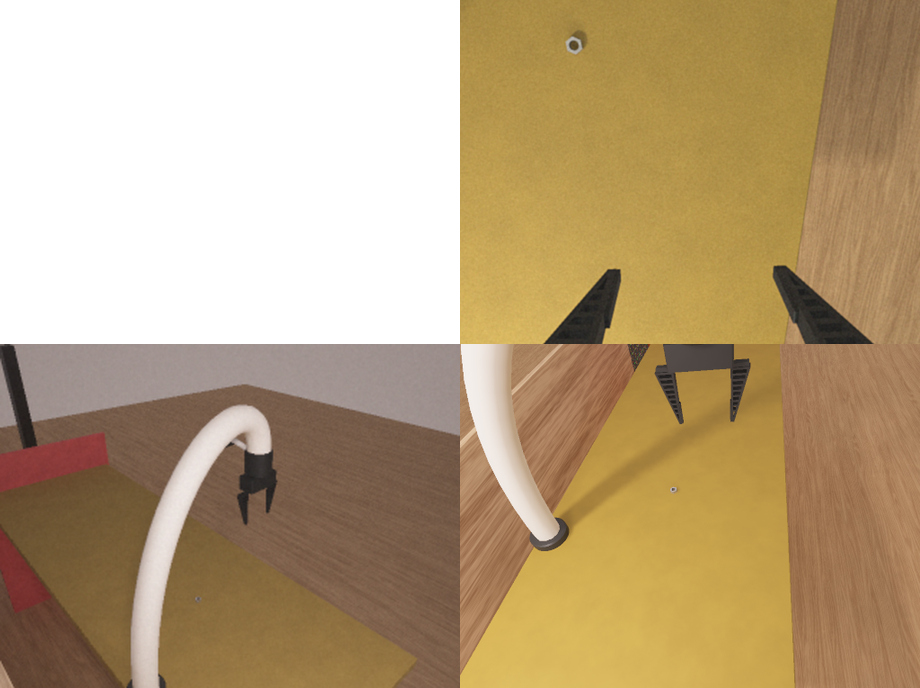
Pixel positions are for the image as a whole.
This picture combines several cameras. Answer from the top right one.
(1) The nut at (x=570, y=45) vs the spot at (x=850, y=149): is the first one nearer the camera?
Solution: yep
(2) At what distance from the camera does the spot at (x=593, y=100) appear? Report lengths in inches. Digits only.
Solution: 17.4
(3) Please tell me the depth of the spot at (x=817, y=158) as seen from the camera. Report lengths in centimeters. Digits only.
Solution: 118.3
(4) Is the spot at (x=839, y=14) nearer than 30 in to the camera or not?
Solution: nope
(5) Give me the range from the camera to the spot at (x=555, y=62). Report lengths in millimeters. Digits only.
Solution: 426
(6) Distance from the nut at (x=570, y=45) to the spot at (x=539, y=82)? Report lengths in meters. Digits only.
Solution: 0.056
